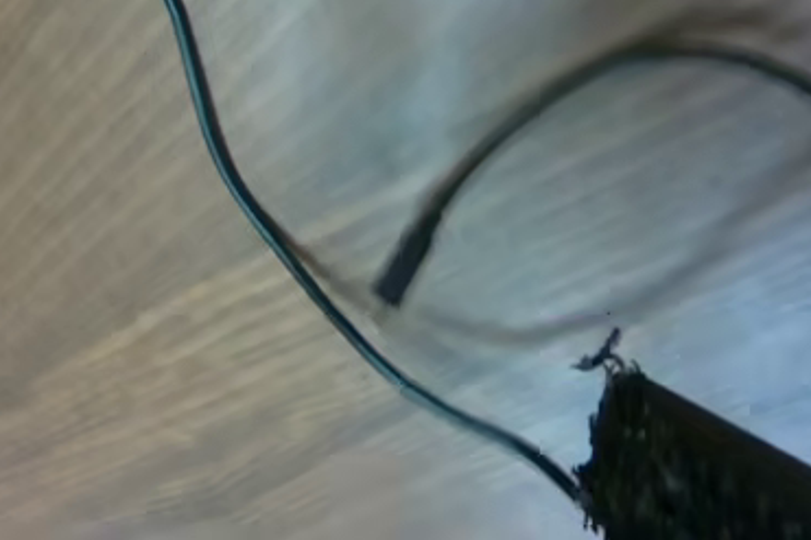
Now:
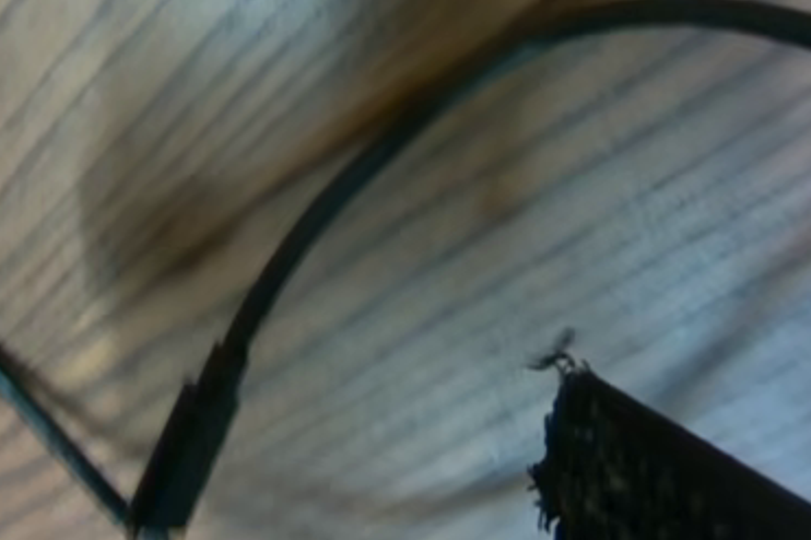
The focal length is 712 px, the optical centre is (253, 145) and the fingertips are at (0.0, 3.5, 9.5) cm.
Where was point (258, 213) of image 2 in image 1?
[448, 142]
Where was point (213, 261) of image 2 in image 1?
[412, 172]
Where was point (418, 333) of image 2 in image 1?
[531, 225]
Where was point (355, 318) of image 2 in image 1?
[496, 210]
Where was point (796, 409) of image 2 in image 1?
[761, 291]
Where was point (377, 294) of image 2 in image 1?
[510, 197]
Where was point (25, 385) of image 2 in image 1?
[279, 242]
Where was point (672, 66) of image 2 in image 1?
[707, 81]
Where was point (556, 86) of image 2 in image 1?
[638, 85]
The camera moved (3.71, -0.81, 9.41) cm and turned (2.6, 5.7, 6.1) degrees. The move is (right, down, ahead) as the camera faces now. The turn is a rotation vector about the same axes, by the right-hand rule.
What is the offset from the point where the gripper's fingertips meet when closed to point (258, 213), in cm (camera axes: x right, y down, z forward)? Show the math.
In image 1: (448, 142)
Lens distortion: small
Corrected for the turn = (448, 142) rotated by (-2.6, -5.7, -6.1) degrees = (374, 157)
Shift in x = 374 − 258 = 116 px
Pixels from centre = 374 − 253 = 121 px
Depth = (focal length × move right − pixels from centre × move ahead) / shift = (712 × 3.71 − 121 × 9.41) / 116 = (2641.52 − 1138.61) / 116 = 1502.91 / 116 = 13.0 cm
Right of the camera = (x − centre x) × depth / focal length = (258 − 253) × 13.0 / 712 = 0.1 cm
Down from the camera = (y − centre y) × depth / focal length = (213 − 145) × 13.0 / 712 = 1.2 cm
From the fingertips = (right, down, depth) − fingertips = (0.1, 1.2, 13.0) − (0.0, 3.5, 9.5) = (0.1, -2.3, 3.5) cm
Between the fingers? no
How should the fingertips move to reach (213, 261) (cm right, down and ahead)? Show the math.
In image 1: (412, 172)
Lens distortion: small
Corrected for the turn = (412, 172) rotated by (-2.6, -5.7, -6.1) degrees = (343, 191)
Shift in x = 343 − 213 = 130 px
Pixels from centre = 343 − 253 = 90 px
Depth = (focal length × move right − pixels from centre × move ahead) / shift = (712 × 3.71 − 90 × 9.41) / 130 = (2641.52 − 846.9) / 130 = 1794.62 / 130 = 13.8 cm
Right of the camera = (x − centre x) × depth / focal length = (213 − 253) × 13.8 / 712 = -0.8 cm
Down from the camera = (y − centre y) × depth / focal length = (261 − 145) × 13.8 / 712 = 2.2 cm
From the fingertips = (right, down, depth) − fingertips = (-0.8, 2.2, 13.8) − (0.0, 3.5, 9.5) = (-0.8, -1.3, 4.3) cm
Between the fingers? no
